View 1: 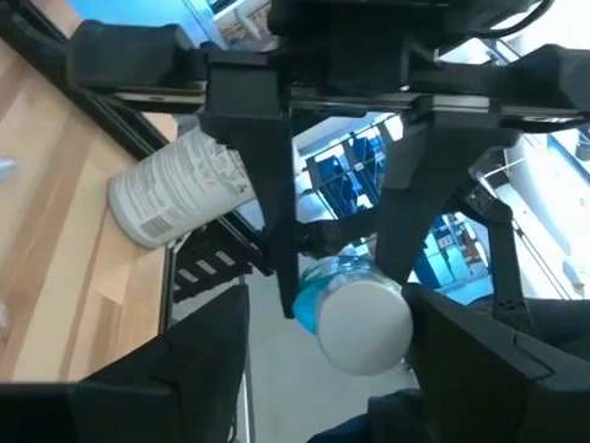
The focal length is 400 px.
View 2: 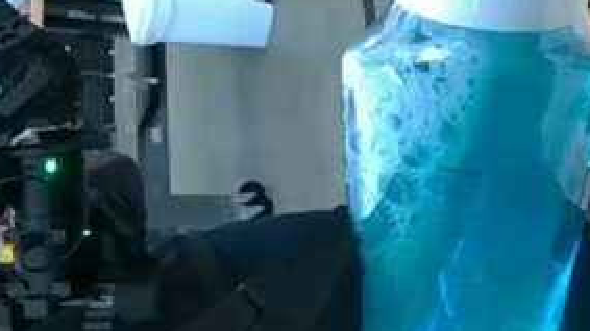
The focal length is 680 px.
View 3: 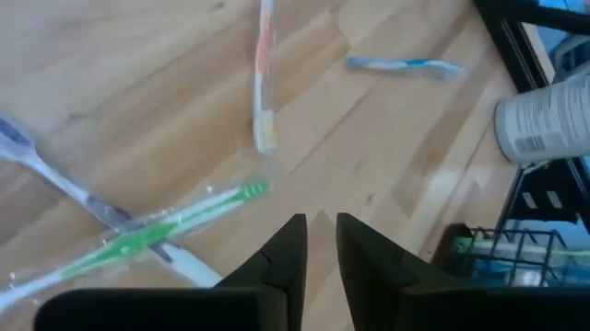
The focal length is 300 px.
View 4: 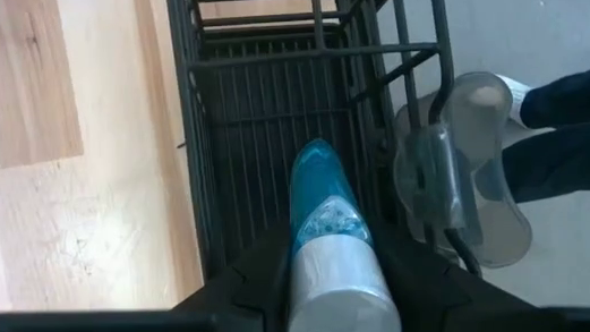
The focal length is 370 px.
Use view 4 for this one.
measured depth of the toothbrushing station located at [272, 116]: 7.4in
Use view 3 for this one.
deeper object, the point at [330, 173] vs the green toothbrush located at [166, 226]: The point at [330, 173]
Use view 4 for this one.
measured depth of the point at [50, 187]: 6.9in
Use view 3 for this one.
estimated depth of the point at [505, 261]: 11.2in
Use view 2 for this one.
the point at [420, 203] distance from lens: 3.2in
